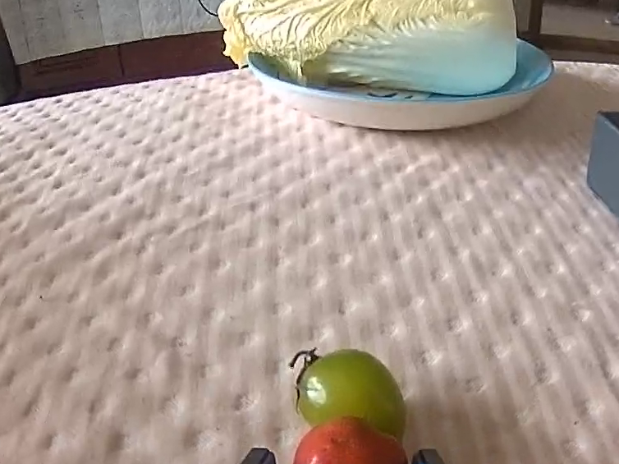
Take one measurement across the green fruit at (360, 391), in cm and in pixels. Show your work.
Real size: about 3.1 cm
Opposite edges: (295, 381), (403, 399)
Apparent size = sqrt((403 - 295)^2 + (399 - 381)^2) = 109 px
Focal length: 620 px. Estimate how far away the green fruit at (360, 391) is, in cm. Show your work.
Distance from the camera = focal length * real size / apparent size = 620 * 3.1 / 109 = 17.6 cm
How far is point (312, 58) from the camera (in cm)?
36.4
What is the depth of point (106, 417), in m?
0.189
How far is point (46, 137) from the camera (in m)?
0.365
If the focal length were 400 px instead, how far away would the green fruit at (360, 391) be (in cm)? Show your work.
Distance from the camera = focal length * real size / apparent size = 400 * 3.1 / 109 = 11.4 cm
